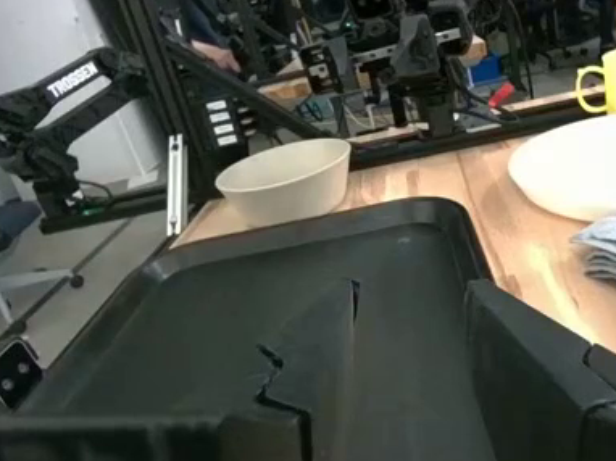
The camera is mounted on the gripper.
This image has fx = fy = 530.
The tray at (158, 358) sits 382 millimetres from the gripper's fingertips.
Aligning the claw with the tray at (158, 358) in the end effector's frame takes 186 millimetres left and 199 millimetres down.
